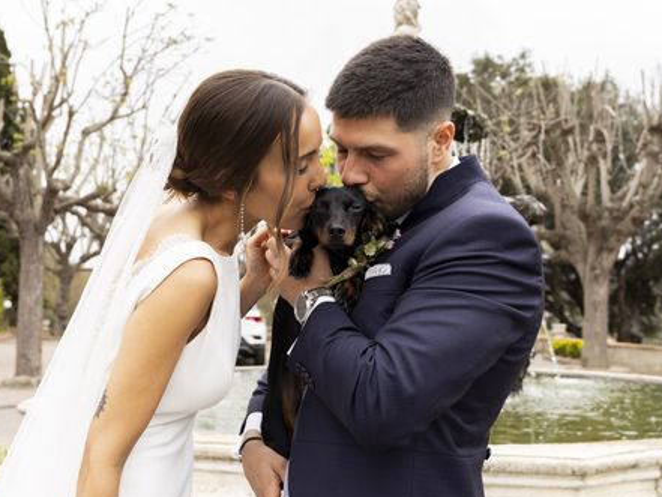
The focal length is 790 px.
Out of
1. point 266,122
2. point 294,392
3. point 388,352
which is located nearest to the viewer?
point 388,352

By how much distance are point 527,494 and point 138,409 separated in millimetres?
2788

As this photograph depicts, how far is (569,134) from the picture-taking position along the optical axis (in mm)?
24037

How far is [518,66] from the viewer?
106 feet

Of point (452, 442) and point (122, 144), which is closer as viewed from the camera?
point (452, 442)

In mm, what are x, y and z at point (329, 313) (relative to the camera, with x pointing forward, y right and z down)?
(1735, -3, 142)

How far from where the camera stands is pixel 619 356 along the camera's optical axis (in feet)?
78.8

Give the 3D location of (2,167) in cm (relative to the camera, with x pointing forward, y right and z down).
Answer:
(1710, -713, -176)

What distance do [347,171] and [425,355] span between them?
604 millimetres

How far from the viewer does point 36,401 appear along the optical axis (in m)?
2.17

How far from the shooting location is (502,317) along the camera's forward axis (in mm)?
1687

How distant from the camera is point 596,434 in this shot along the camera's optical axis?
6.43 meters

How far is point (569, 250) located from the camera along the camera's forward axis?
24.2 meters

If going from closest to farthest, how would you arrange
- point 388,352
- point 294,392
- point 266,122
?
point 388,352 → point 266,122 → point 294,392

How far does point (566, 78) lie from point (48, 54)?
17.7 m

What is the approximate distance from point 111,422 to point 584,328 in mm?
23324

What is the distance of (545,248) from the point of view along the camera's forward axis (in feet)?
72.1

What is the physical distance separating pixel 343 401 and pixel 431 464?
1.02 feet

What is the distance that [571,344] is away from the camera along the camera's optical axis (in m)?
26.4

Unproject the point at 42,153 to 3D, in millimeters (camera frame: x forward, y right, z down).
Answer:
(14970, -5467, -1791)

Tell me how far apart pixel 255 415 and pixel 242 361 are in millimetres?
17851

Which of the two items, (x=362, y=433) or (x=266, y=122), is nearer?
(x=362, y=433)

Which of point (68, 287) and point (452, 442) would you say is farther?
point (68, 287)
